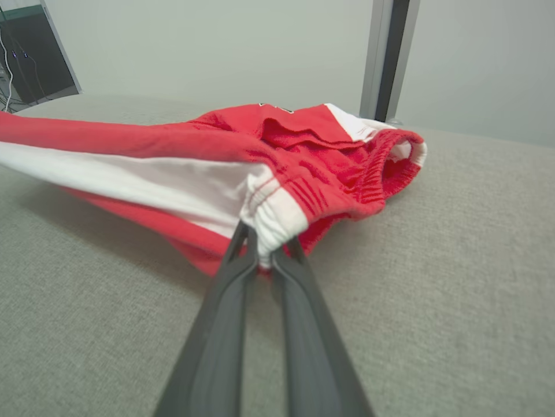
Question: Need depth of point (x=126, y=268) from the camera. In cm, please.
Answer: 17.9cm

Question: Need depth of point (x=381, y=14) from the camera. In cm, please.
Answer: 52.8cm

Question: Need depth of point (x=526, y=297) from the camera. In cm, please.
Answer: 15.2cm

